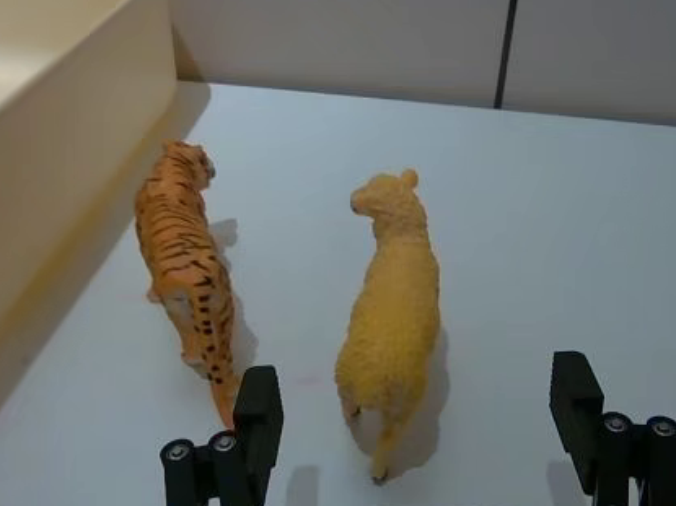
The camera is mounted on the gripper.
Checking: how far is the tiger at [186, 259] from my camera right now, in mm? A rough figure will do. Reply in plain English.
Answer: By my estimate, the tiger at [186, 259] is 212mm from the camera.
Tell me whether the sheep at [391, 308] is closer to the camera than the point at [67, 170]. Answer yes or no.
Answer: Yes
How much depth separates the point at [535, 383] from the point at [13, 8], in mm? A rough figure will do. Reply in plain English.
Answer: Seen from the camera, the point at [13, 8] lies further off than the point at [535, 383] by about 155mm.
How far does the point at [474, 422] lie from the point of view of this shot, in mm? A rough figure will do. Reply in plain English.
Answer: The photo places the point at [474, 422] at a depth of 225mm.
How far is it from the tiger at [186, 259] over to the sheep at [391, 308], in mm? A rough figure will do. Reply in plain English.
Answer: Between the tiger at [186, 259] and the sheep at [391, 308], the distance is 70mm.
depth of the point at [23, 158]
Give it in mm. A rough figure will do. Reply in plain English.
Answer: The estimated depth of the point at [23, 158] from the camera is 244mm.
